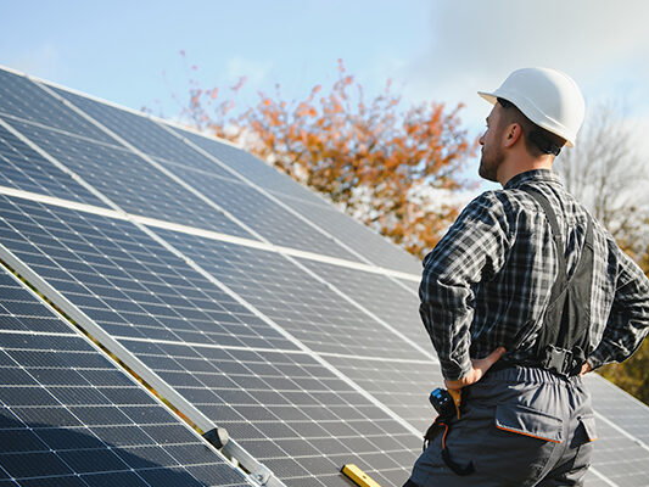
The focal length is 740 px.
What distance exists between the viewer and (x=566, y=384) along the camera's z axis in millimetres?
3356

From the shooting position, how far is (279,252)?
25.7 ft

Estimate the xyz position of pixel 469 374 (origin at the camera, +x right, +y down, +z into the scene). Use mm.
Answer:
(621, 561, 3147)

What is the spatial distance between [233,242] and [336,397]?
2.57m

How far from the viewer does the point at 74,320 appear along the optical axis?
4.60 m

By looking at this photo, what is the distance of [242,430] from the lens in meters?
4.35

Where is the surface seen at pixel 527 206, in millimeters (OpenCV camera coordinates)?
(888, -162, 3201)

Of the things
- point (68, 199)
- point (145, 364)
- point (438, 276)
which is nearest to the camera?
point (438, 276)

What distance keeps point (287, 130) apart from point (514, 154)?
2893 cm

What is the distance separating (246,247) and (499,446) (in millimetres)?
4764

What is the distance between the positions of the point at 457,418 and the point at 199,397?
5.80ft

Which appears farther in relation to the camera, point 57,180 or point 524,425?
point 57,180

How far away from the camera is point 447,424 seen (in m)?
3.31

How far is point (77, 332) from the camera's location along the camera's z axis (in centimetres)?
425

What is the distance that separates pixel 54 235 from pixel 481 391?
3.63 m

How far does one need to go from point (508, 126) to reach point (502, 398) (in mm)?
1281

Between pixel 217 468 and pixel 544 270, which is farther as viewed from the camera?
pixel 217 468

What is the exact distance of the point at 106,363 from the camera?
13.5ft

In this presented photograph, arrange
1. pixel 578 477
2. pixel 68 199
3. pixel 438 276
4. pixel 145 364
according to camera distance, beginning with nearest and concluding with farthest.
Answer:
pixel 438 276 < pixel 578 477 < pixel 145 364 < pixel 68 199

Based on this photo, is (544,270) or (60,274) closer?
(544,270)

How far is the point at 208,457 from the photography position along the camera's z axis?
150 inches

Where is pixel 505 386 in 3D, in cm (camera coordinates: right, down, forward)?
(78, 62, 317)

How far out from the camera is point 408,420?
5674mm
